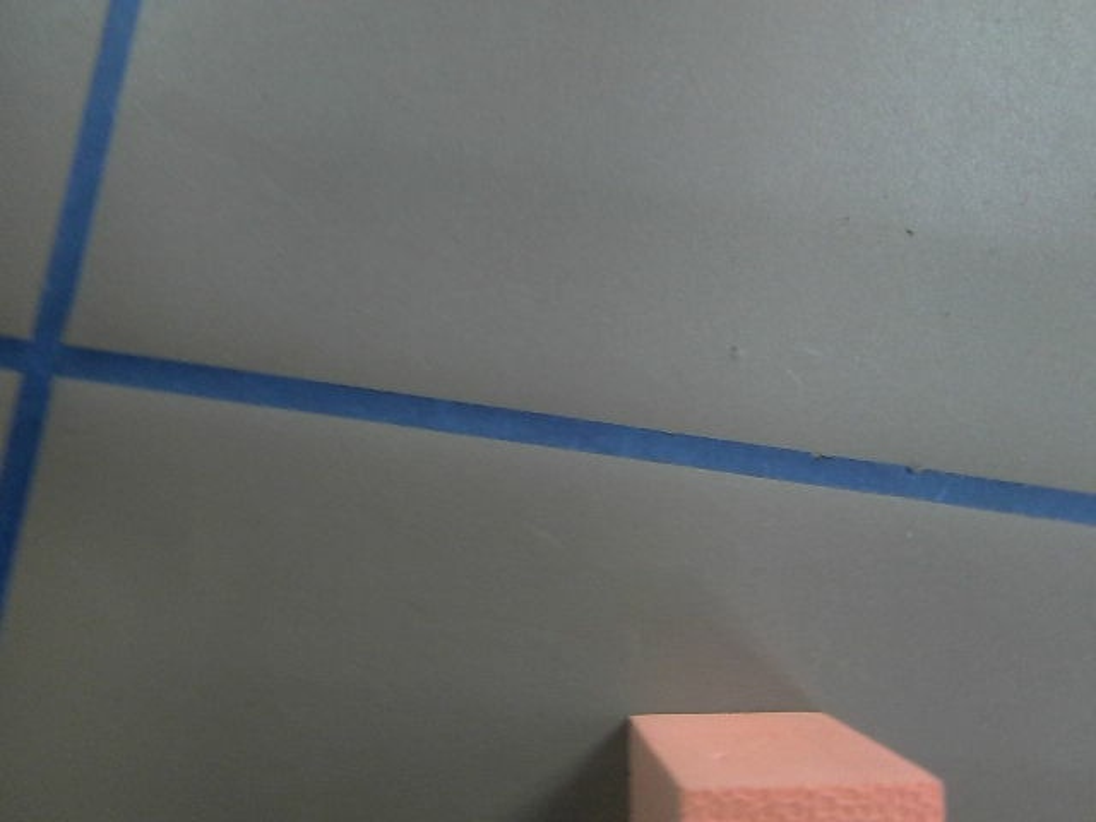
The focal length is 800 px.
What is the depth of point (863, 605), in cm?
23.4
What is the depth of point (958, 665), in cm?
23.4
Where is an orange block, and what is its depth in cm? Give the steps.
Location: (702, 766)
Edges: (631, 767), (920, 767)
Span in pixels = 920 - 631 = 289 px
Physical span ~ 7.1 cm
Distance = focal length * physical span / span in pixels = 800 * 7.1 / 289 = 19.7 cm
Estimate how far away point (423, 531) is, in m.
0.23
